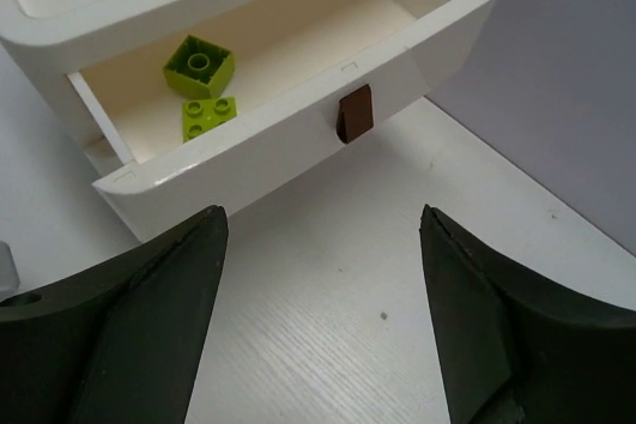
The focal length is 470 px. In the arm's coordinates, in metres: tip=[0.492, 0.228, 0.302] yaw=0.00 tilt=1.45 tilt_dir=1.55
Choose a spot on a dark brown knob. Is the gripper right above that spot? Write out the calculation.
Dark brown knob: pixel (353, 111)
Going straight down, the gripper lands at: (296, 364)
Error right in the image: about 0.021 m
Error up in the image: about 0.102 m
Image right, in the arm's axes = (cos(yaw), sin(yaw)) = (cos(0.00), sin(0.00)) = (1.000, 0.000)
Image up, in the arm's axes = (-sin(yaw), cos(yaw)) = (0.000, 1.000)
Move = error right * image right + error up * image up = 0.021 * (1.000, 0.000) + 0.102 * (0.000, 1.000) = (0.021, 0.102) m
Target = tip + move = (0.492, 0.228) + (0.021, 0.102) = (0.513, 0.330) m
Distance to move = sqrt(0.021^2 + 0.102^2) = 0.104 m
Lined up (within 0.02 m)? 0.104 >= 0.02, so no
